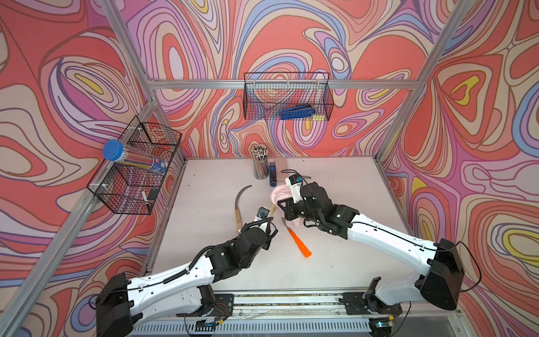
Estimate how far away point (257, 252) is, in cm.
56.7
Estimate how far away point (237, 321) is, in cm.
71.9
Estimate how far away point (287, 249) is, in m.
0.888
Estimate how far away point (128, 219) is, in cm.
81.4
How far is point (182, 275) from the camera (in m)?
0.479
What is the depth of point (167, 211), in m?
1.053
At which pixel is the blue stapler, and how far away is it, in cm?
(272, 168), 114.0 cm
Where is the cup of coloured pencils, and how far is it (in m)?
(260, 166), 1.051 m
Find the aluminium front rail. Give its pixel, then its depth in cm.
(227, 304), 74.3 cm
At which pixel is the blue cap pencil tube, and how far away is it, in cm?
(151, 161), 74.2 cm
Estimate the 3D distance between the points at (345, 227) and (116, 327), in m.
0.534
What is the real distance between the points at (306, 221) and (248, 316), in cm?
40.6
